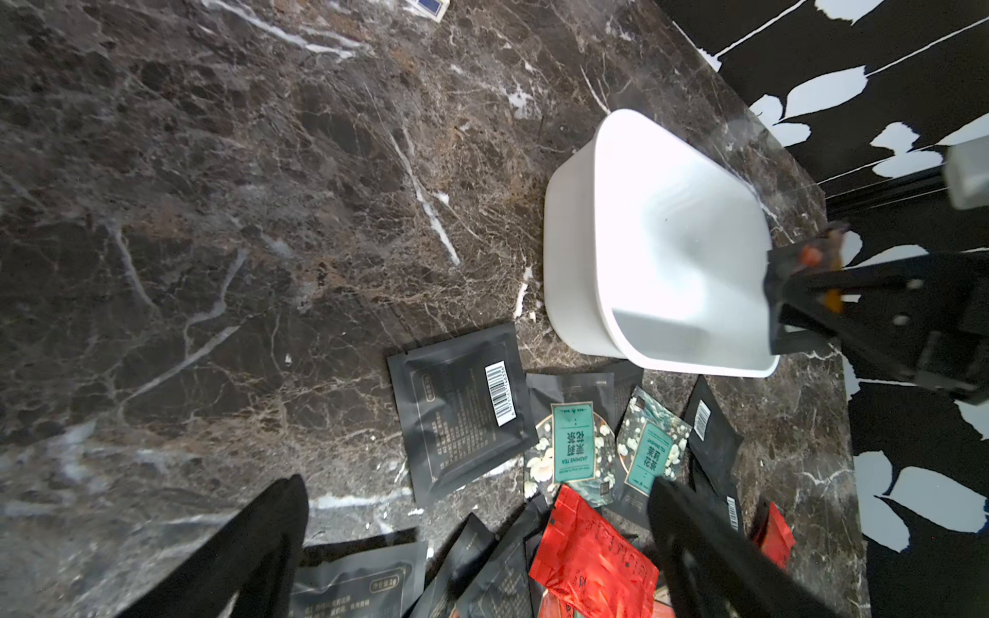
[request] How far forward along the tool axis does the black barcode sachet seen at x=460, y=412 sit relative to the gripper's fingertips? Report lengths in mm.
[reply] 92
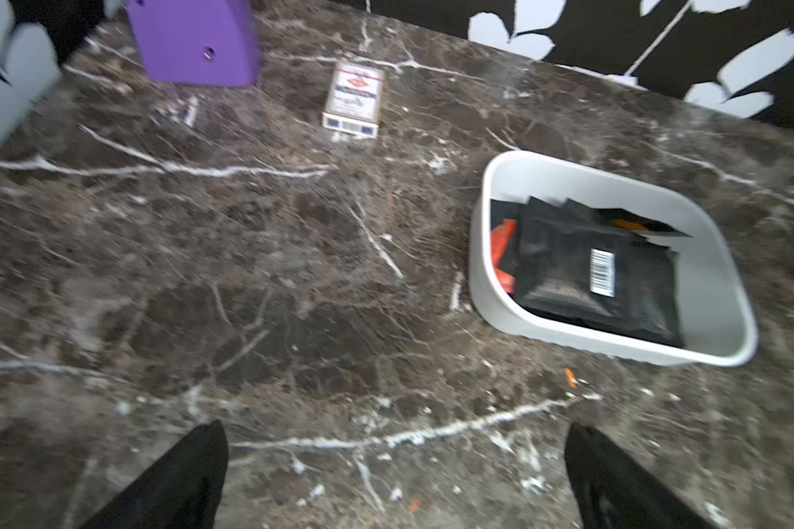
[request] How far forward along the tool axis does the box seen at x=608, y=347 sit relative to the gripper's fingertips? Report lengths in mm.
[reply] 150
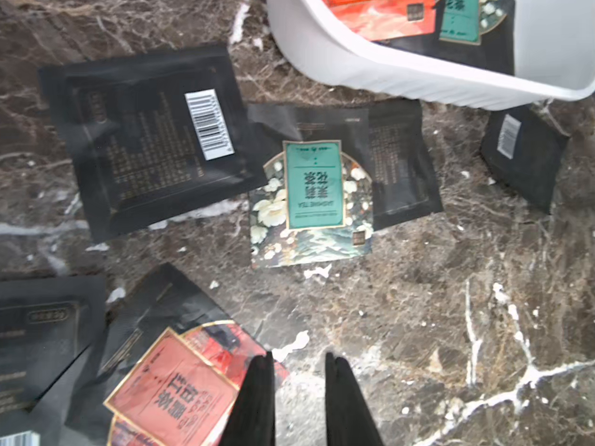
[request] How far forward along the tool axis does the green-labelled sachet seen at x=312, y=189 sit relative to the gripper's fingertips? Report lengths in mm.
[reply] 109
